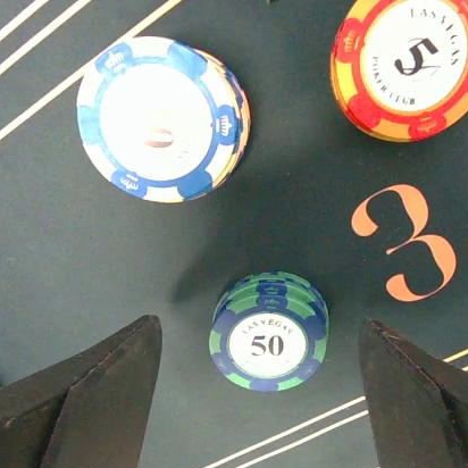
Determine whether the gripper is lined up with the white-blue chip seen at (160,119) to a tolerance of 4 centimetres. Nope.
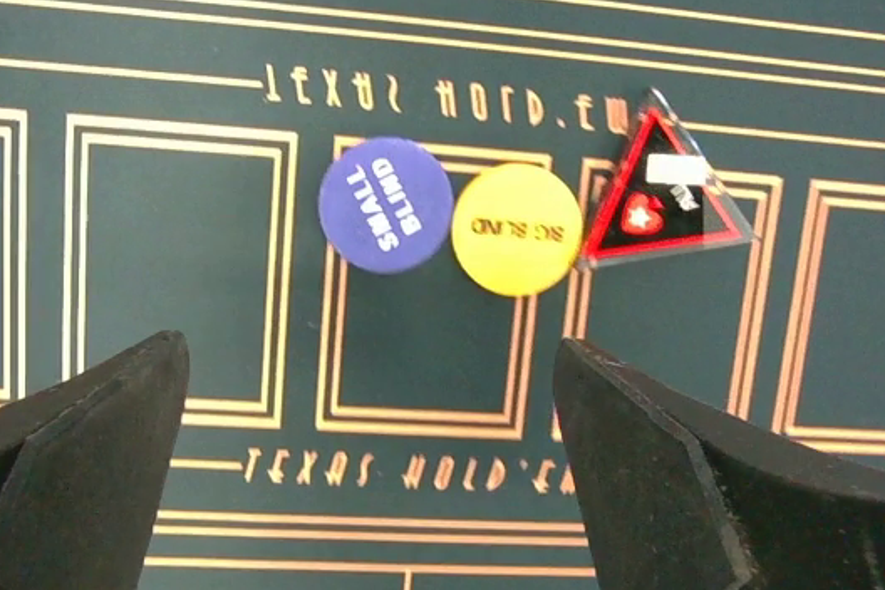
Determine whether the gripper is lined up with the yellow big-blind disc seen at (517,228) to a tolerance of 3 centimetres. Nope.
